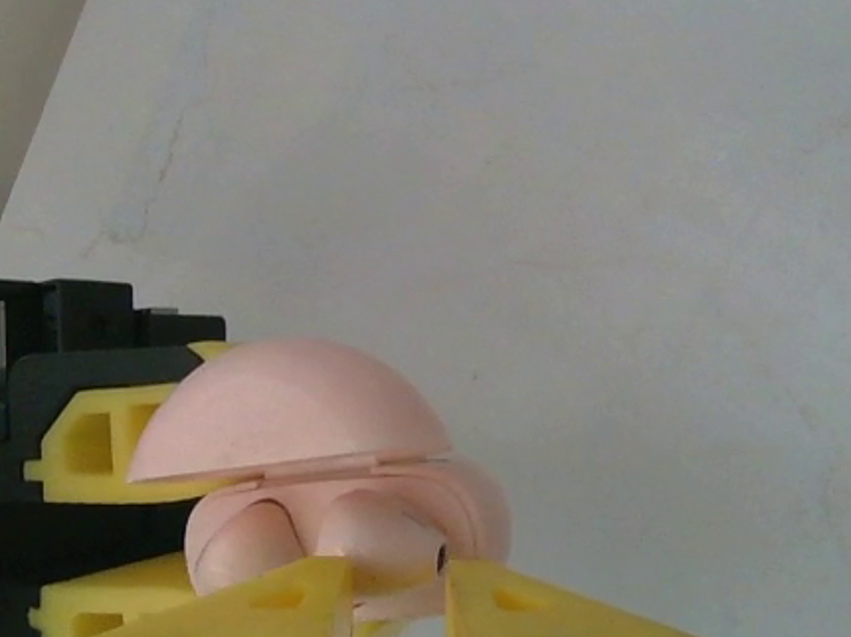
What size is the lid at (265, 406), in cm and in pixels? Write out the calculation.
True size ≈ 3.7 cm
Edges: (155, 414), (421, 397)
Size in the image = sqrt((421 - 155)^2 + (414 - 397)^2) = 267 px
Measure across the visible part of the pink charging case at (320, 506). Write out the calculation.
True size ≈ 4.2 cm
Edges: (200, 368), (416, 616)
Size in the image = sqrt((416 - 200)^2 + (616 - 368)^2) = 329 px
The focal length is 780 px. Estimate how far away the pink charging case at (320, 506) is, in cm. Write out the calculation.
Distance from the camera = focal length * true size / size in the image = 780 * 4.2 / 329 = 10.0 cm
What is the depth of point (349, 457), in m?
0.095
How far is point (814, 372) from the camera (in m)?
0.225
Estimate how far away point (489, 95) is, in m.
0.319
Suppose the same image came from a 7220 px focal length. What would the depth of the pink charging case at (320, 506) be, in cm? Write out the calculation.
Distance from the camera = focal length * true size / size in the image = 7220 * 4.2 / 329 = 92.2 cm
